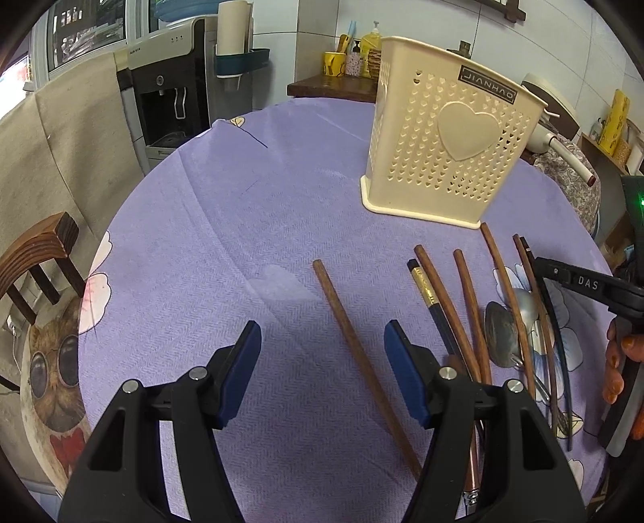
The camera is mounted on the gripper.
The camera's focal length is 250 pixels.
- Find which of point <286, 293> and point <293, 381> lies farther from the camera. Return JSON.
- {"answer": "point <286, 293>"}
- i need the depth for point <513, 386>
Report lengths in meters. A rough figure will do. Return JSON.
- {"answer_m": 0.06}
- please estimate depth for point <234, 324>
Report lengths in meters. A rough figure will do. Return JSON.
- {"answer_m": 0.14}
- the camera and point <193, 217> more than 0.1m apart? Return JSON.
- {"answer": true}
